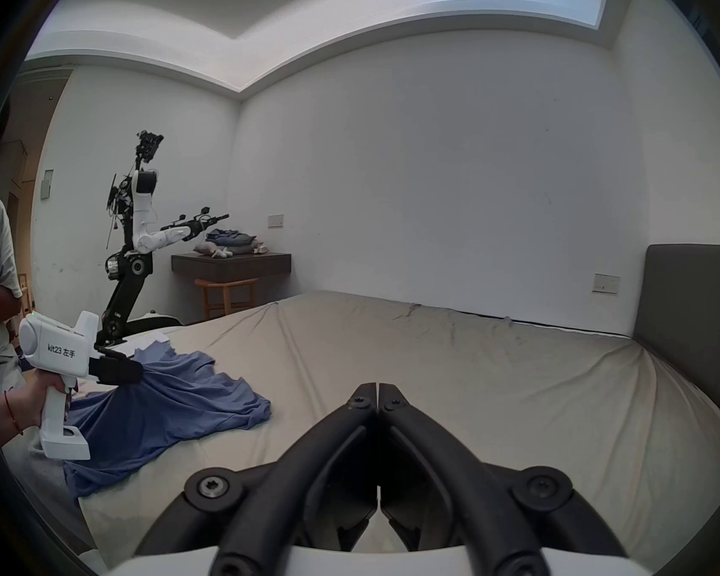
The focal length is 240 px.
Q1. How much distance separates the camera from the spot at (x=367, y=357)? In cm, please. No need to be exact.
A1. 72 centimeters from the camera.

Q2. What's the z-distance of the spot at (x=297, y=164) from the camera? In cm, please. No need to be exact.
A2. Roughly 159 centimeters.

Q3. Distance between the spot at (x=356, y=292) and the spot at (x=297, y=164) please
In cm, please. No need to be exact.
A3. Approximately 104 centimeters.

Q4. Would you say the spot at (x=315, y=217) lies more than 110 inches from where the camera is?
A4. no

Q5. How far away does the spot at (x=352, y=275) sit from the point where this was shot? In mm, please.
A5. 1504 millimeters.

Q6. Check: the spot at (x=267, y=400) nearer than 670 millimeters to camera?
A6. yes

